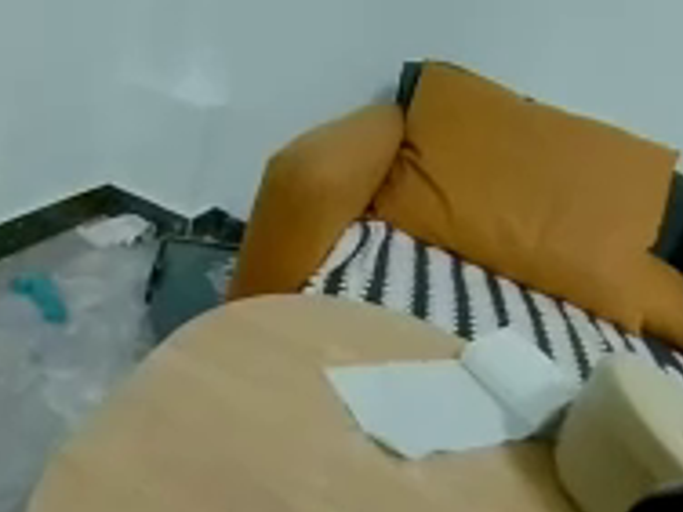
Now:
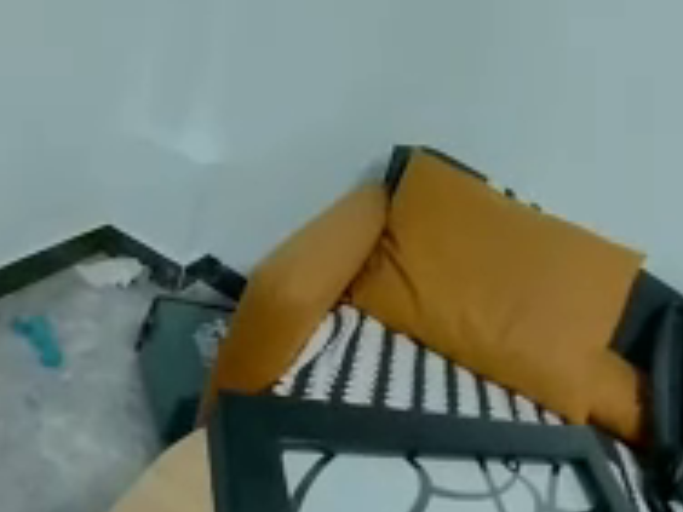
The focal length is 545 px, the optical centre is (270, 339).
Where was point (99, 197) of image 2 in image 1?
[97, 153]
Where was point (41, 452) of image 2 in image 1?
[48, 406]
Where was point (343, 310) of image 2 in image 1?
[369, 223]
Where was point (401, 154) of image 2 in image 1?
[412, 70]
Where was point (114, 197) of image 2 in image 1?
[113, 153]
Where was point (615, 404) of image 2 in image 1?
[668, 309]
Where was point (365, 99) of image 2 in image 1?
[366, 23]
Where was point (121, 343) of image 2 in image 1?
[129, 297]
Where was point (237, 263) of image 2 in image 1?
[245, 204]
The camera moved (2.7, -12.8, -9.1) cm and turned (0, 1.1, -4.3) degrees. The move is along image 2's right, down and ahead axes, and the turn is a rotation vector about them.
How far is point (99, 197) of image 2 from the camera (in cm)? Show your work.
Match in image 1: (97, 153)
Lens distortion: too large to triangulate
Depth ≈ 142.4 cm
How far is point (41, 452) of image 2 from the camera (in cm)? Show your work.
Match in image 1: (48, 406)
Lens distortion: too large to triangulate
Depth ≈ 98.0 cm
